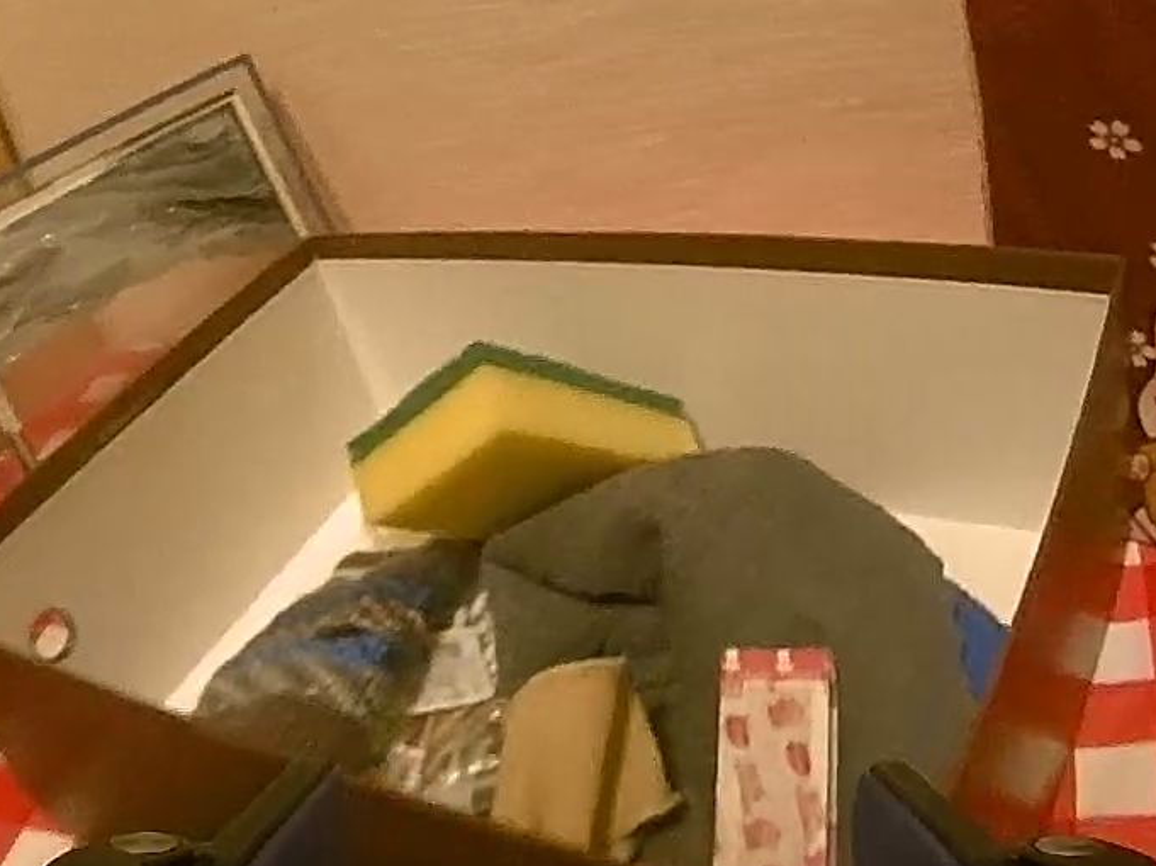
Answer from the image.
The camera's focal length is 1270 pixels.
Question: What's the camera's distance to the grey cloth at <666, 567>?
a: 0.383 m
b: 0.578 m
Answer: a

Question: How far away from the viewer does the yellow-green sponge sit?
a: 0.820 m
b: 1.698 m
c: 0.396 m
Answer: c

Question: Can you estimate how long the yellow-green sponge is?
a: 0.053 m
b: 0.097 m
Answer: b

